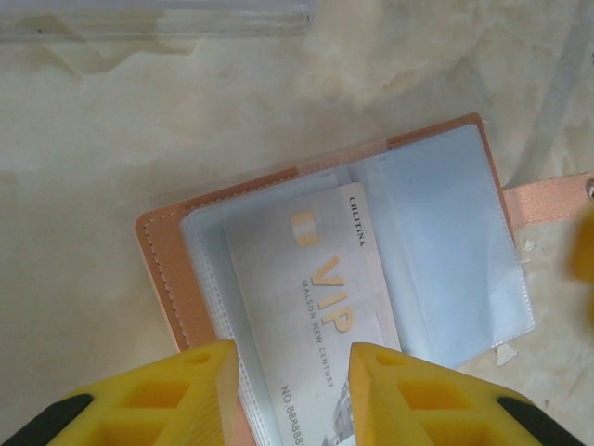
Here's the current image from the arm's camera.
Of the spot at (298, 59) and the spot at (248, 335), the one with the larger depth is the spot at (298, 59).
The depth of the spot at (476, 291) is 16.1 cm.
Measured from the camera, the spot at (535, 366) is 19.0 cm away.
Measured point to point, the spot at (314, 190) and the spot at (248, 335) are 5.4 cm apart.
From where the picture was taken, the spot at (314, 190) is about 12.9 cm away.
